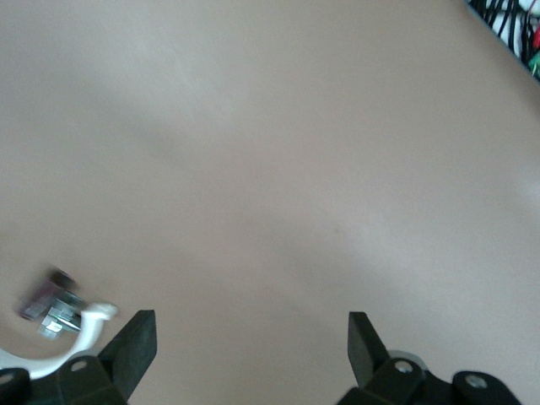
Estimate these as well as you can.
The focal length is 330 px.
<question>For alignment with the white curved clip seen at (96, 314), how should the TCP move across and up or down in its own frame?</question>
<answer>left 20.7 centimeters, down 9.1 centimeters</answer>
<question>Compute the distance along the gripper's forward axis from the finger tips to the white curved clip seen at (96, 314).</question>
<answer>approx. 22.8 centimeters</answer>
